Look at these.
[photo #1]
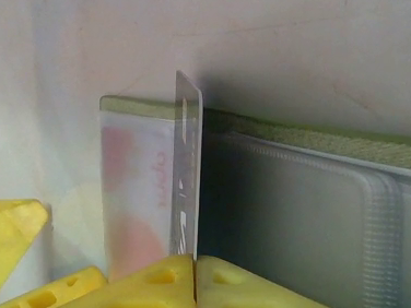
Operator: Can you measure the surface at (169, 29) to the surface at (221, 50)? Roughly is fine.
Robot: About 3 cm, straight-line.
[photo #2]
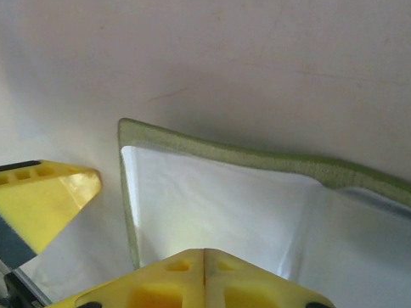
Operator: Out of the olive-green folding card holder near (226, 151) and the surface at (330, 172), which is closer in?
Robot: The surface at (330, 172) is the nearer one.
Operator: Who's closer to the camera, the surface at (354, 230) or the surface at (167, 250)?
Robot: Closer: the surface at (354, 230)
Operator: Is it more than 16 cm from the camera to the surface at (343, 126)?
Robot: No.
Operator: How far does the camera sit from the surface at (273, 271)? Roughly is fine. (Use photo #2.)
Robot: Roughly 14 cm.
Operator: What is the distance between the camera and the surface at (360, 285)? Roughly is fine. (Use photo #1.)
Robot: Around 10 cm.
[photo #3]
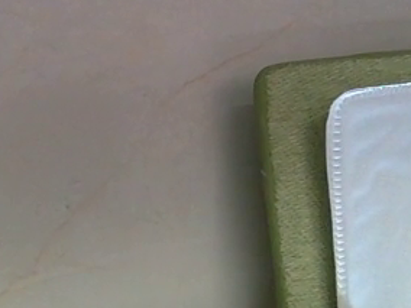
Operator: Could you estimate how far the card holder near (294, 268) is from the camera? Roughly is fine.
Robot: About 10 cm.
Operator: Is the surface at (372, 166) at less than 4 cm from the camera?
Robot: No.
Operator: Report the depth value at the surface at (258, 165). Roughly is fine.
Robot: Around 10 cm.
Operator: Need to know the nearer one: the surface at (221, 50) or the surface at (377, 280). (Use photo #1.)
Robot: I'd say the surface at (377, 280).
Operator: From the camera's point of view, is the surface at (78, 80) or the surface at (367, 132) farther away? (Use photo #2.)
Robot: The surface at (78, 80) lies farther out.
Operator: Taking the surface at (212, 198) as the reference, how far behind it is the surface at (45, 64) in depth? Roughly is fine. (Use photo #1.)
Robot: by 11 cm
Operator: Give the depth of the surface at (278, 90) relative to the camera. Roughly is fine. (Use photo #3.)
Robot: Approximately 10 cm.
